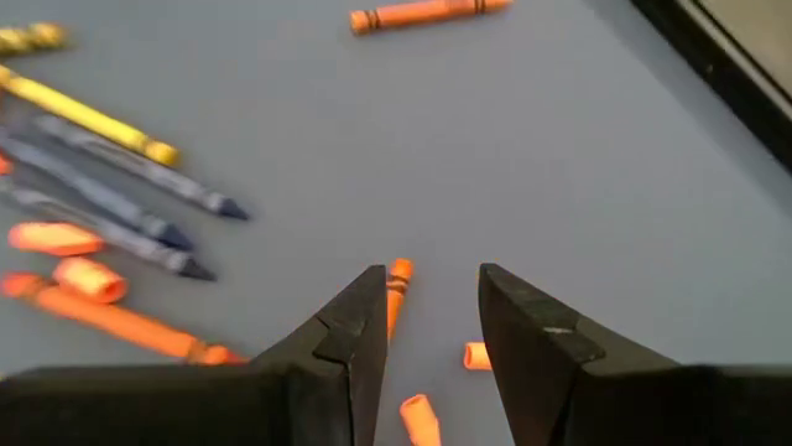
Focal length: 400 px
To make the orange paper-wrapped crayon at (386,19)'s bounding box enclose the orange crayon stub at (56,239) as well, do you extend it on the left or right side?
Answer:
left
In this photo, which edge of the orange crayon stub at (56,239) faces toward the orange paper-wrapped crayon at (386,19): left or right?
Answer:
right
